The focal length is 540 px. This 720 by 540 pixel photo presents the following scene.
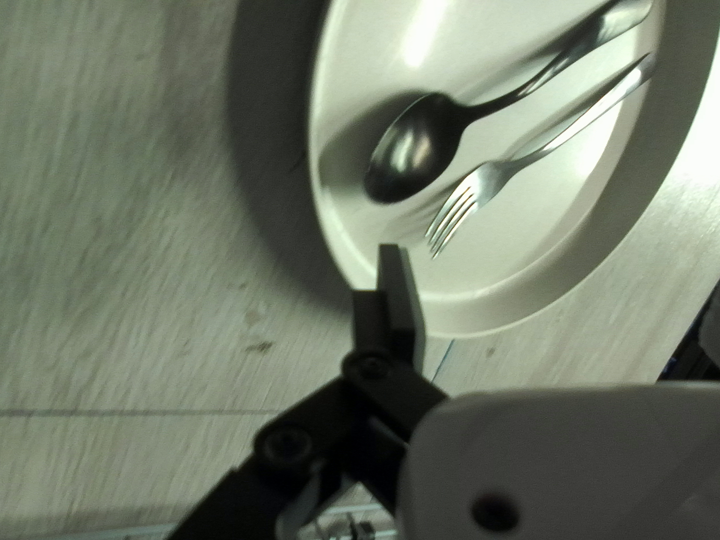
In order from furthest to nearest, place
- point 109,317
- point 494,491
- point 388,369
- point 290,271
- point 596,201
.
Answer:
point 596,201 > point 290,271 > point 109,317 > point 388,369 > point 494,491

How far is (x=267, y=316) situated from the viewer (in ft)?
0.808

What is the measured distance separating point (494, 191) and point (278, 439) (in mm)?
222

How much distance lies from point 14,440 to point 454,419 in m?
0.200

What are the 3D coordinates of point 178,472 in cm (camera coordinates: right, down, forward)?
(-8.7, 9.8, 25.7)

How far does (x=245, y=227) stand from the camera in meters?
0.220

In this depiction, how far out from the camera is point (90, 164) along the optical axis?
0.178 metres

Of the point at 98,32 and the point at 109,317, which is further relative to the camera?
the point at 109,317

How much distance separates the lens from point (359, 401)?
10.1 cm

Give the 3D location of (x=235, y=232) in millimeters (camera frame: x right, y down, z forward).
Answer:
(-51, -15, 219)

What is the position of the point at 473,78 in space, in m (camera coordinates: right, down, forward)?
(0.052, -0.087, 0.247)

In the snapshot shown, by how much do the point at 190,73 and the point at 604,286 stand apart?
0.332 metres

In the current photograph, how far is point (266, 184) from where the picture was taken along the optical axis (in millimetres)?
217

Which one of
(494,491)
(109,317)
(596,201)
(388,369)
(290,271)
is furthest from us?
(596,201)

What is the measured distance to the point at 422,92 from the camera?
0.767 feet

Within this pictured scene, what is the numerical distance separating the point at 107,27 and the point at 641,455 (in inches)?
7.03

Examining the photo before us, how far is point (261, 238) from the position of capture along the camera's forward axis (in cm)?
22.7

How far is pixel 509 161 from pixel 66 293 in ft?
0.711

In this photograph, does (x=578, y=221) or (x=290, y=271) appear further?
(x=578, y=221)

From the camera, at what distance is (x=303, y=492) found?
93 millimetres

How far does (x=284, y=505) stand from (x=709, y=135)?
0.424 meters

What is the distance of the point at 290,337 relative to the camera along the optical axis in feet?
0.850
